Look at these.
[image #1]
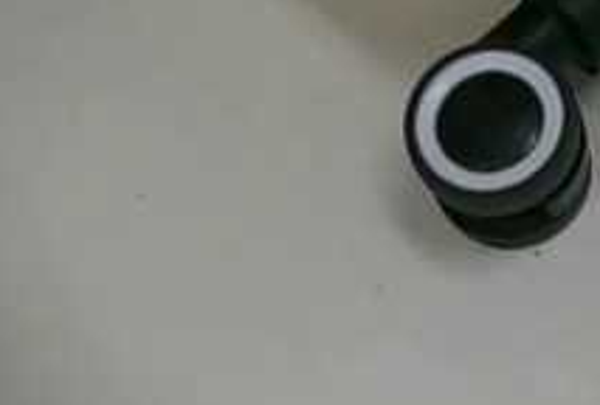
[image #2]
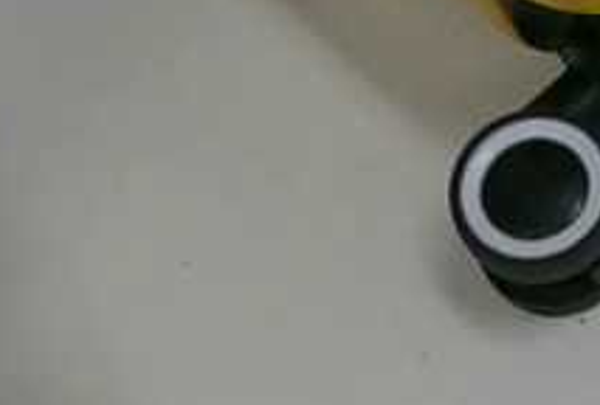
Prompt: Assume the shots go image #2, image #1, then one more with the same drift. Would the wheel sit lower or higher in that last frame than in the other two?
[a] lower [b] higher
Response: b

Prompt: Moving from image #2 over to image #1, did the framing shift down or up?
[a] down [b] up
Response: a

